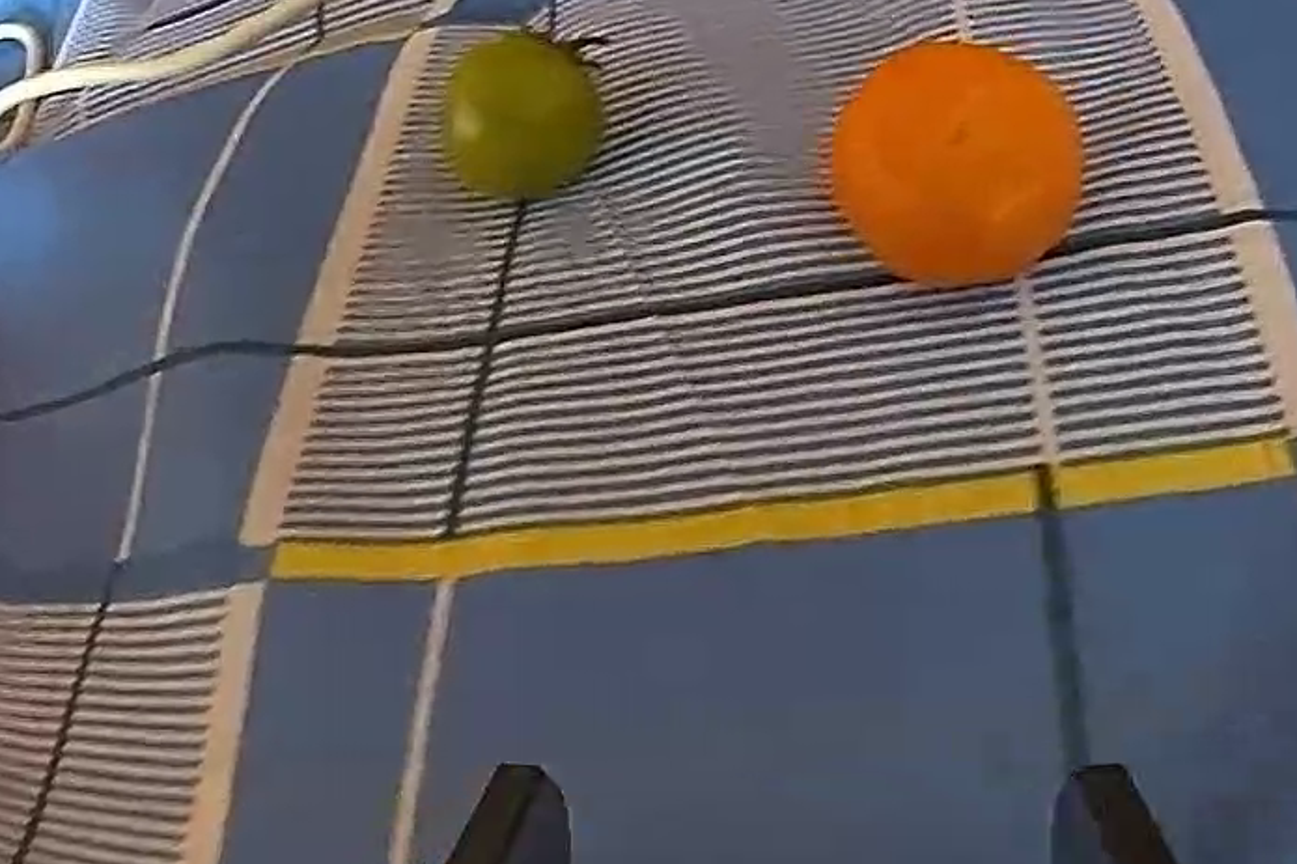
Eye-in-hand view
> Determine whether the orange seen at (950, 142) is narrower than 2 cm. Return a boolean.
false
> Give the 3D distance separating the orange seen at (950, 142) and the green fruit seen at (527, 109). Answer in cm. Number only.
8.8
